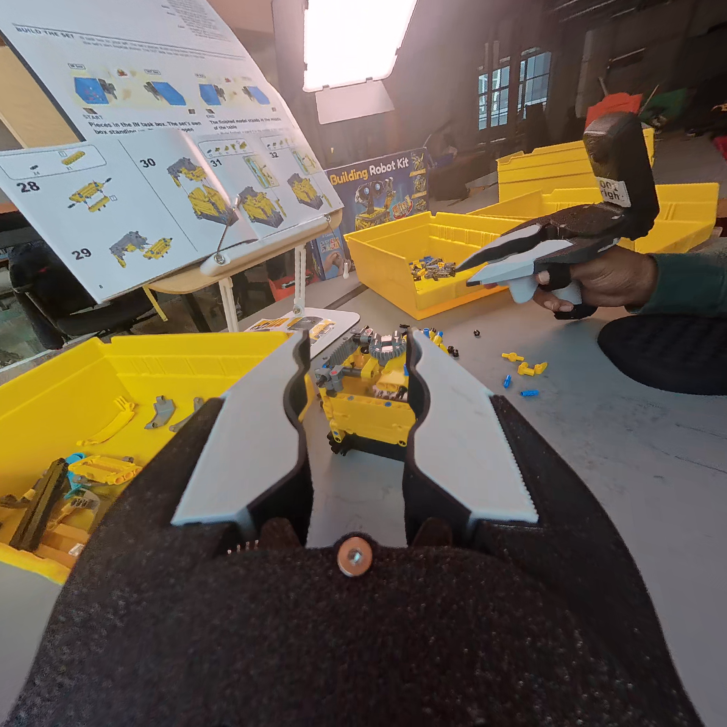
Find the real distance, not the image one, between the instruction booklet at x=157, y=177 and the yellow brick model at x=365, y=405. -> 30.9 centimeters
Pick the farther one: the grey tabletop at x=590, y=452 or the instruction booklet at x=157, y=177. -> The instruction booklet
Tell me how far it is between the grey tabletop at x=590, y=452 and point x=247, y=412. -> 27.1 centimeters
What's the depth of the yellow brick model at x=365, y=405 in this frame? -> 23.3 centimeters
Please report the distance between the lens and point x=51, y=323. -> 182.1 centimeters
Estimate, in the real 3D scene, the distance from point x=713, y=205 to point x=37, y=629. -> 87.5 centimeters
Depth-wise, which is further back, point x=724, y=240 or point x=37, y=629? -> Point x=724, y=240
